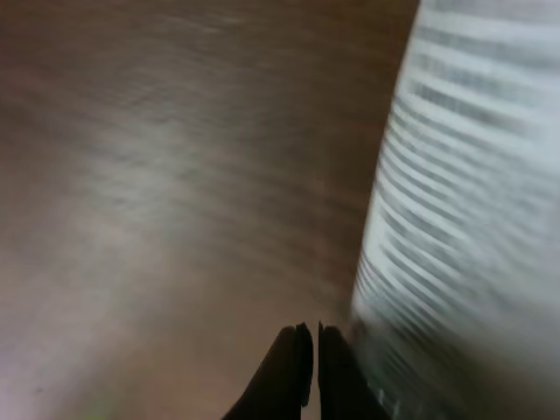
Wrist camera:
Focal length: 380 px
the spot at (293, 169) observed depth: 3.9 inches
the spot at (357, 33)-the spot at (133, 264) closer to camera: The spot at (357, 33)
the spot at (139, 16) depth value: 3.9 inches
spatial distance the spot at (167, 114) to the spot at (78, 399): 6.8 inches
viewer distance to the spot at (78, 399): 7.9 inches
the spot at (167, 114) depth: 4.3 inches
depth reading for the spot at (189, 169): 4.4 inches
